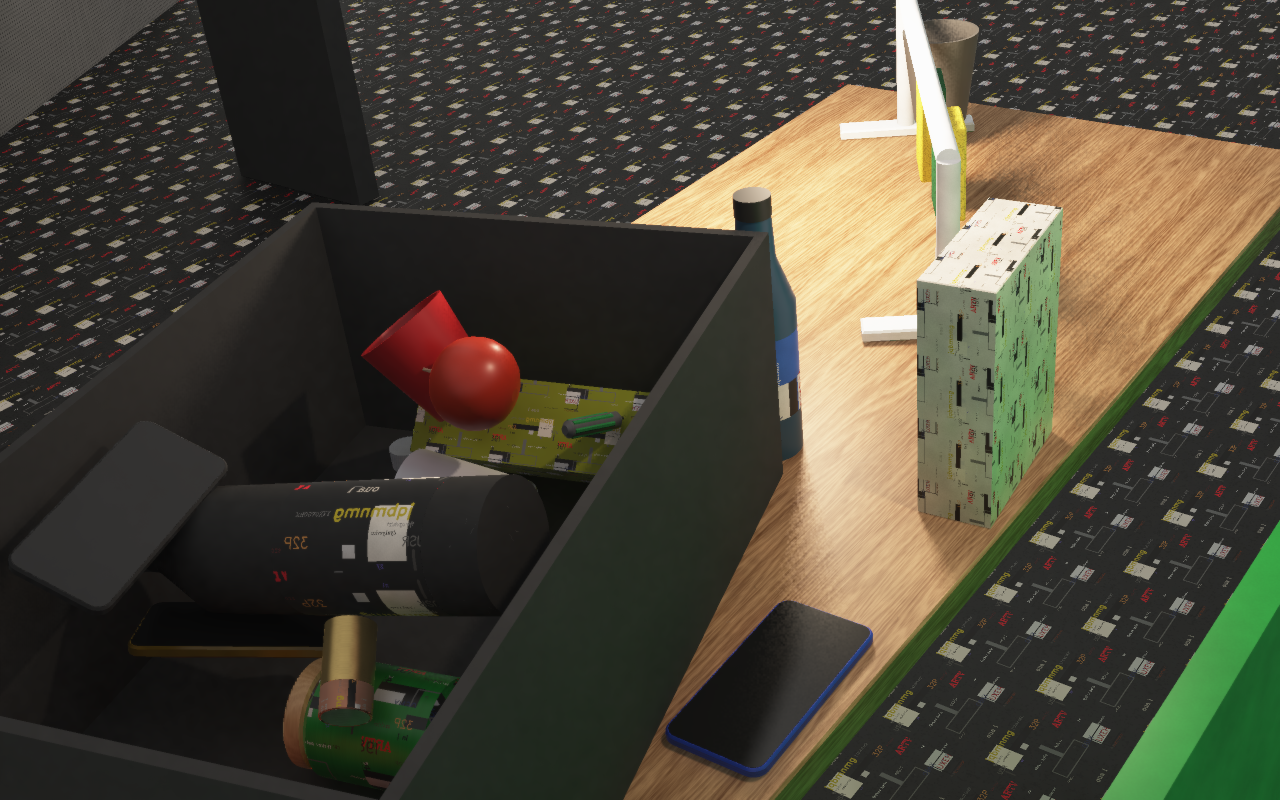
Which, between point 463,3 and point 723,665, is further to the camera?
point 463,3

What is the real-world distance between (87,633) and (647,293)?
0.483 m

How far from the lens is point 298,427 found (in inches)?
50.11

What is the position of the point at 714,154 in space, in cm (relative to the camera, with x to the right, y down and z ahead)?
(19.5, -64.4, 396.1)

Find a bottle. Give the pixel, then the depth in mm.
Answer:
(361, 547), 933 mm

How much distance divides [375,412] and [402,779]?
709 mm

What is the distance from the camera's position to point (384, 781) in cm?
94.2

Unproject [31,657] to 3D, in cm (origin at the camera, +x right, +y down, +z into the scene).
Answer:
(-40.4, 17.1, 100.3)

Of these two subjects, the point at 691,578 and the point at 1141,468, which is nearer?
the point at 691,578

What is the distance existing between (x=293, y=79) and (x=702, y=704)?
3.117 m

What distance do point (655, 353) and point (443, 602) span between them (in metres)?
0.362

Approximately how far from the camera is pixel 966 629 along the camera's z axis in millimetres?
2279

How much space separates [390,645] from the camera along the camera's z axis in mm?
1106

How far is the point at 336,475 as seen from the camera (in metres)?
1.309

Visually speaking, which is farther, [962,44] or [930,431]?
[962,44]

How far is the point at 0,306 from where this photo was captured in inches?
141.76

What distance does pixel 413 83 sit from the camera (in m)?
4.690

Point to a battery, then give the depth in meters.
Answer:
[348, 671], 0.922 meters

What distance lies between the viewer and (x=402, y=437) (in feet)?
4.434
